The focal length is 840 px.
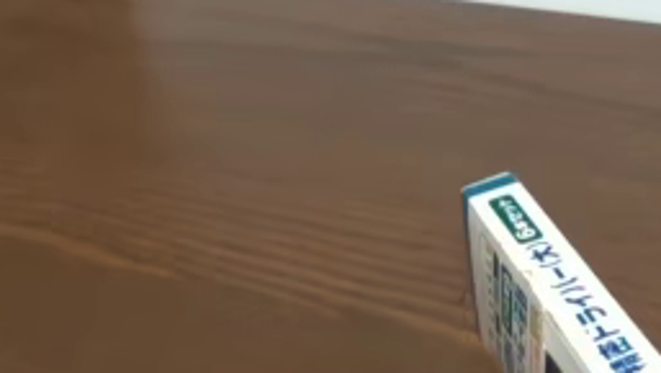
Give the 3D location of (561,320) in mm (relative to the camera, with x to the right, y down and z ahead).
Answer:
(68, 39, 236)

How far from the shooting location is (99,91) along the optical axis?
56.5 centimetres

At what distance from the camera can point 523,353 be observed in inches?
10.77

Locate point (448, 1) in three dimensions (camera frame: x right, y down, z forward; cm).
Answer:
(9.3, -14.3, 64.5)

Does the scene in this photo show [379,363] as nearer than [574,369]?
No

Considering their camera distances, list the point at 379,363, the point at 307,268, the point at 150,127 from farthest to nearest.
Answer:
the point at 150,127
the point at 307,268
the point at 379,363

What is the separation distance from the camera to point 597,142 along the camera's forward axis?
45.8cm

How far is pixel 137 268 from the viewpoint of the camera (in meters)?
0.407

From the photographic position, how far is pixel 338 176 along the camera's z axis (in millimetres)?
456

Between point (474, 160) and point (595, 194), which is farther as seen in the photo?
point (474, 160)

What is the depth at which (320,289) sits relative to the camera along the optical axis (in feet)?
1.245

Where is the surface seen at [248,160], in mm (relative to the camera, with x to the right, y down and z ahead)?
(-43, -14, 478)

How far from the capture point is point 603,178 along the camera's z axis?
428 millimetres

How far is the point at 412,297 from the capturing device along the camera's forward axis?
36.7 centimetres

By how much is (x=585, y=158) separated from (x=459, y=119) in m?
0.083

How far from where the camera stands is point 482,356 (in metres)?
0.332

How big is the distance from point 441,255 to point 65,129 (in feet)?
0.838

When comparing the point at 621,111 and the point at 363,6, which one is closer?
the point at 621,111

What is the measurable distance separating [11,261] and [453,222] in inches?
8.29

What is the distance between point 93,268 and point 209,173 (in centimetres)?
8.8

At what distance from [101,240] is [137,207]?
0.029 meters

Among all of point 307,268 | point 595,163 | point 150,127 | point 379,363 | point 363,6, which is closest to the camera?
point 379,363

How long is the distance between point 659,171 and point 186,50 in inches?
13.37
